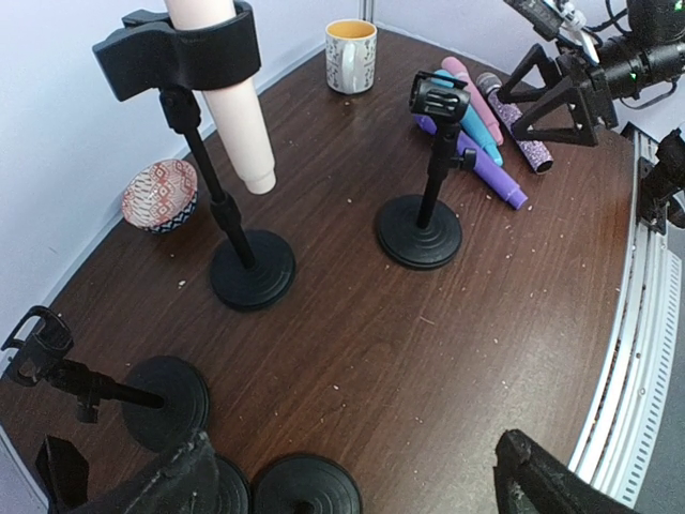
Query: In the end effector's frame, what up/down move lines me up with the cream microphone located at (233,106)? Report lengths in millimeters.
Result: The TCP, moving up or down in the tool frame to center on the cream microphone located at (233,106), needs to go 95 mm up.
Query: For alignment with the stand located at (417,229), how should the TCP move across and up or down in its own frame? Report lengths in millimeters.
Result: To center the stand located at (417,229) on the tool axis, the gripper moves 79 mm right and 55 mm down.
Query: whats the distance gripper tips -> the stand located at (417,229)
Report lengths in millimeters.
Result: The stand located at (417,229) is 383 mm away.
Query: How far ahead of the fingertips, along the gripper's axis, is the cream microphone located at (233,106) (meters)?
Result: The cream microphone located at (233,106) is 0.157 m ahead.
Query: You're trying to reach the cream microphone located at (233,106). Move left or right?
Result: Left, judging by the image.
